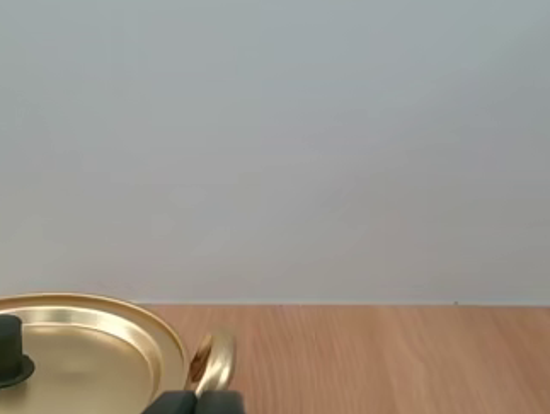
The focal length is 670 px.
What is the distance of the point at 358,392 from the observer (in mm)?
399

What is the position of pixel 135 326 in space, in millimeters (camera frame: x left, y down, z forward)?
(72, 61, 336)

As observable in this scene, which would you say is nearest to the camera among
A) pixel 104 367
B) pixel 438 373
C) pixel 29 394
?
pixel 29 394

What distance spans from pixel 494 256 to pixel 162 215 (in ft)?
0.816

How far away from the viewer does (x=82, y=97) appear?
45.7 cm

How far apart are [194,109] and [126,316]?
0.169m

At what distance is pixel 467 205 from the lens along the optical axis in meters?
0.480

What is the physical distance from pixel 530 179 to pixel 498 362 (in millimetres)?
133

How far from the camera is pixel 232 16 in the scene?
43.6 cm

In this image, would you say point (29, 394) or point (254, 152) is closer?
point (29, 394)

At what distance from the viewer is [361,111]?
45.6cm

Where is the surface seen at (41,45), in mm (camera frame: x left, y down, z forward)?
(155, -107, 445)

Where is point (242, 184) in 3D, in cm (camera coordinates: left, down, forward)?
(2.3, -1.5, 47.8)

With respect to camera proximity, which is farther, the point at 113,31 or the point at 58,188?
the point at 58,188

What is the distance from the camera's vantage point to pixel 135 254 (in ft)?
1.646

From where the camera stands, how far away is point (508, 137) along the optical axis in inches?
18.15

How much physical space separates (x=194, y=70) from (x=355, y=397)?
0.774 ft

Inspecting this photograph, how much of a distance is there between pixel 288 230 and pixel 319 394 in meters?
0.135

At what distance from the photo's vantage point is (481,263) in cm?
49.7

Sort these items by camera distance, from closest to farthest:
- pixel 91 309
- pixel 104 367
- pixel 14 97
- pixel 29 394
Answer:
pixel 29 394, pixel 104 367, pixel 91 309, pixel 14 97

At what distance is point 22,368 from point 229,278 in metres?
0.234

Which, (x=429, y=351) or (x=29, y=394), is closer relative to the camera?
(x=29, y=394)

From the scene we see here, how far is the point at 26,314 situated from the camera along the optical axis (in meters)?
0.348
